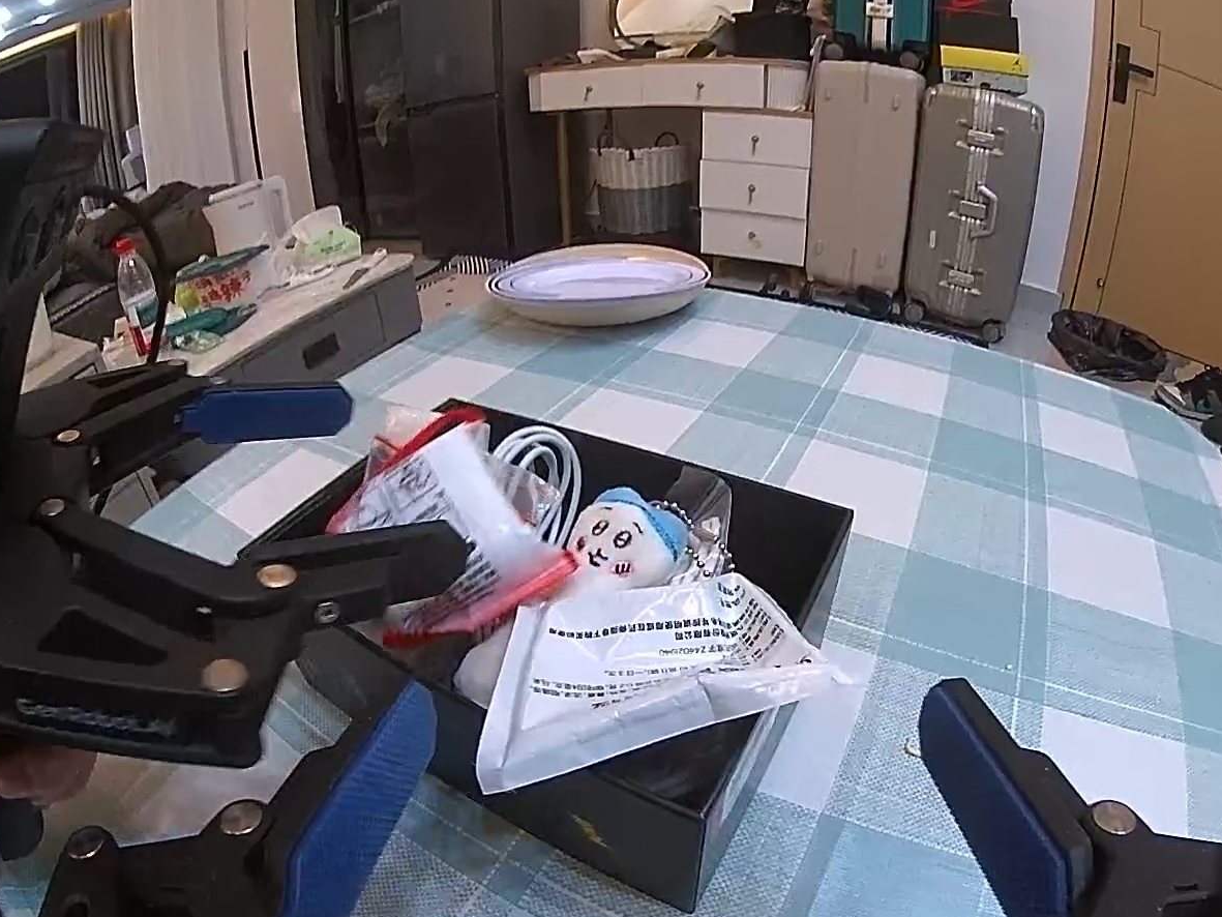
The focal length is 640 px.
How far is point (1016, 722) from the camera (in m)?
0.218
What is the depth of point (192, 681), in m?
0.080
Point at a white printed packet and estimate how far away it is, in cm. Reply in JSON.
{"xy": [604, 674], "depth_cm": 14.7}
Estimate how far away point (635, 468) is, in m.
0.233
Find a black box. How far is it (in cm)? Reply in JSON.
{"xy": [955, 29], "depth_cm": 127.6}
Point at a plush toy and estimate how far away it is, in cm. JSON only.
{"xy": [627, 542], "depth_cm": 18.2}
